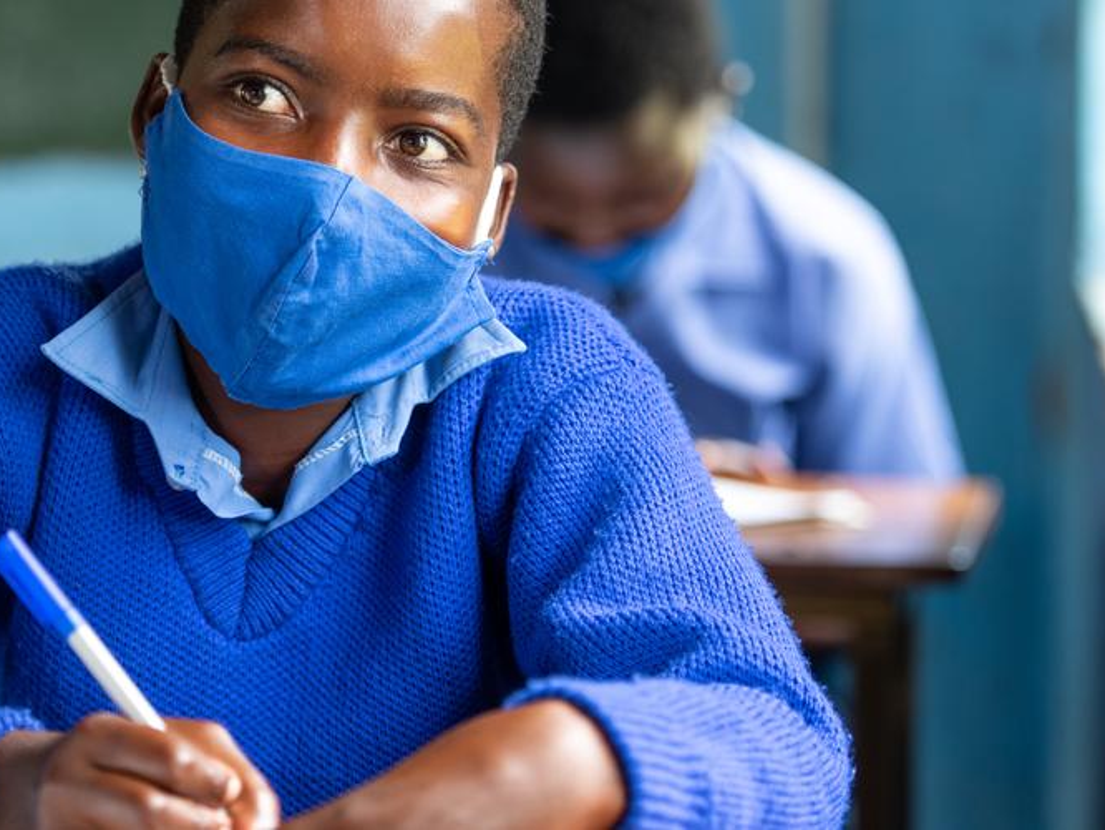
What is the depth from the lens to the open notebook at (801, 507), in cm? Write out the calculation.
Edges: (720, 502), (870, 518)
True span across the line of sight ≈ 17.9 cm
Apparent span = √((870 − 720)² + (518 − 502)²) = 151 px
Focal length ≈ 2370 px
Distance = focal length × true span / apparent span = 2370 × 17.9 / 151 = 280.9 cm
